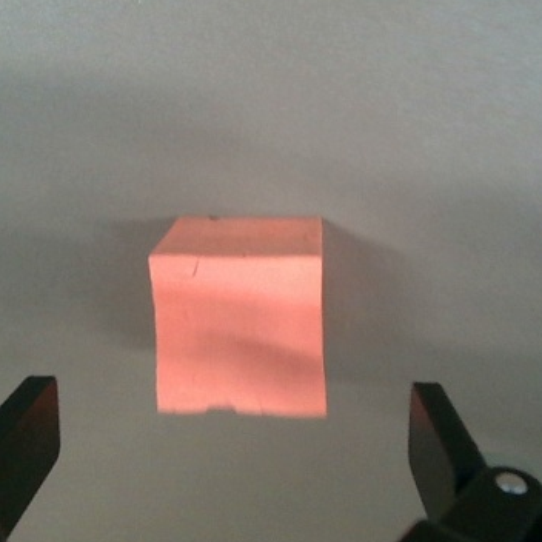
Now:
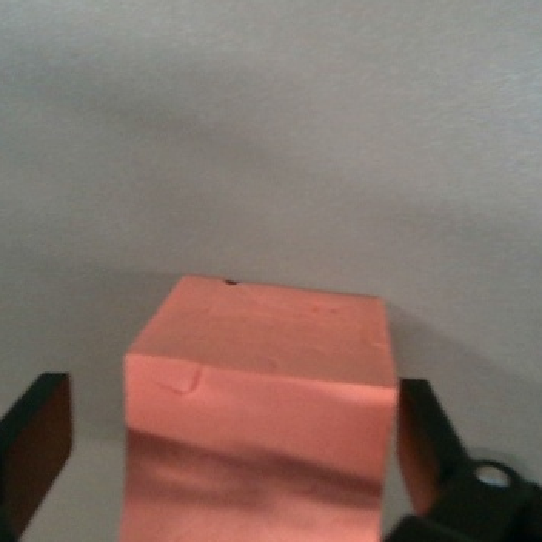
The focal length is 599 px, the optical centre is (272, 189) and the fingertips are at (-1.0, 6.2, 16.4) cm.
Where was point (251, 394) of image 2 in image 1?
[232, 271]
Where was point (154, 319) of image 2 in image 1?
[163, 239]
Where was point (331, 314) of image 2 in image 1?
[284, 229]
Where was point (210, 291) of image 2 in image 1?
[199, 223]
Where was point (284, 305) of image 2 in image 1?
[251, 227]
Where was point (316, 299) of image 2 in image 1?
[273, 222]
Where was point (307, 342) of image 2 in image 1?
[268, 243]
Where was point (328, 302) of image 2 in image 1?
[282, 223]
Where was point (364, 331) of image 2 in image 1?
[306, 234]
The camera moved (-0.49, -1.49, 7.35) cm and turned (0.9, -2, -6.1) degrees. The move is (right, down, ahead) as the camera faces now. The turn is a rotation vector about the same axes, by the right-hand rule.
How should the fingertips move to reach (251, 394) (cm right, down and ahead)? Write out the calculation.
Same point in image 1: (232, 271)
Lens distortion: small
Without the rotation = (232, 271) rotated by (-0.9, 2, 6.1) degrees = (244, 277)
Parallax in y = 277 - 394 = -117 px
Pixels from centre = 277 - 189 = 88 px
Depth = (focal length * move down - pixels from centre * move ahead) / parallax = (599 * (-1.49) - 88 * 7.35) / (-117) = (-892.51 - 646.8) / (-117) = -1539.31 / (-117) = 13.2 cm
Right of the camera = (x - centre x) * depth / focal length = (251 - 272) * 13.2 / 599 = -0.5 cm
Down from the camera = (y - centre y) * depth / focal length = (394 - 189) * 13.2 / 599 = 4.5 cm
Offset = (right, down, depth) - fingertips = (-0.5, 4.5, 13.2) - (-1.0, 6.2, 16.4) = (0.5, -1.7, -3.2) cm
Between the fingers? no
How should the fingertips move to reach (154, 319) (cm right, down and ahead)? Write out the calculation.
Same point in image 1: (163, 239)
Lens distortion: small
Without the rotation = (163, 239) rotated by (-0.9, 2, 6.1) degrees = (179, 237)
Parallax in y = 237 - 319 = -82 px
Pixels from centre = 237 - 189 = 48 px
Depth = (focal length * move down - pixels from centre * move ahead) / parallax = (599 * (-1.49) - 48 * 7.35) / (-82) = (-892.51 - 352.8) / (-82) = -1245.31 / (-82) = 15.2 cm
Right of the camera = (x - centre x) * depth / focal length = (154 - 272) * 15.2 / 599 = -3.0 cm
Down from the camera = (y - centre y) * depth / focal length = (319 - 189) * 15.2 / 599 = 3.3 cm
Offset = (right, down, depth) - fingertips = (-3.0, 3.3, 15.2) - (-1.0, 6.2, 16.4) = (-2.0, -2.9, -1.2) cm
Between the fingers? no
